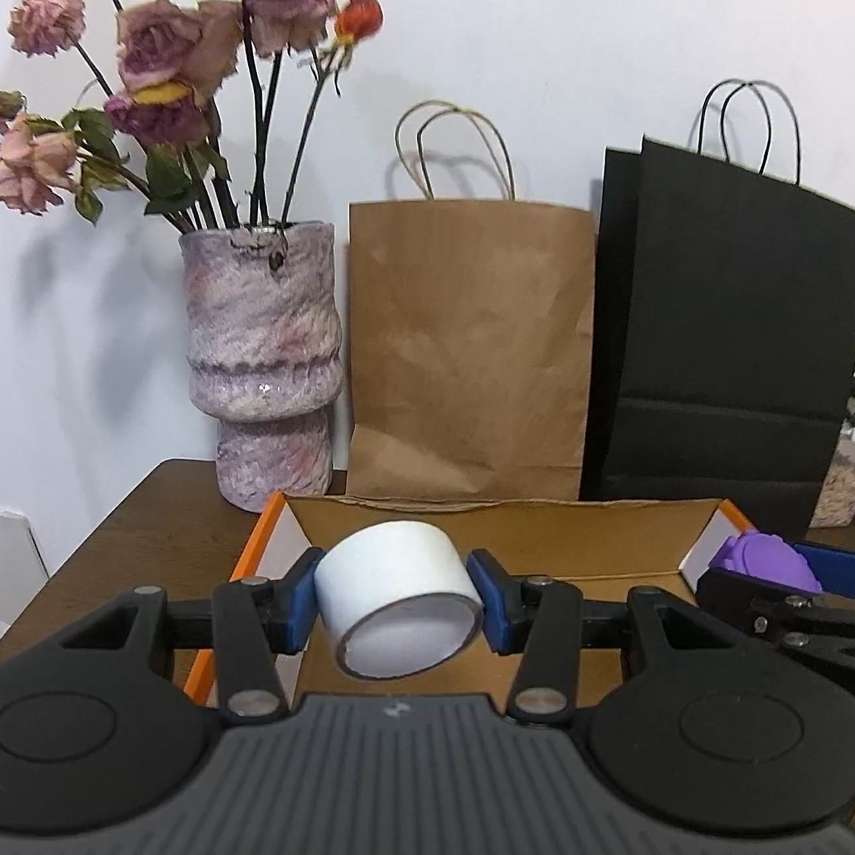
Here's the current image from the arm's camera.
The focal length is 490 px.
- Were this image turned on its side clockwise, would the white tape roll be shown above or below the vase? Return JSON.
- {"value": "below"}
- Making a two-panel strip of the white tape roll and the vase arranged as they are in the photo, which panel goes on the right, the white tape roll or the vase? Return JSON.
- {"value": "the white tape roll"}
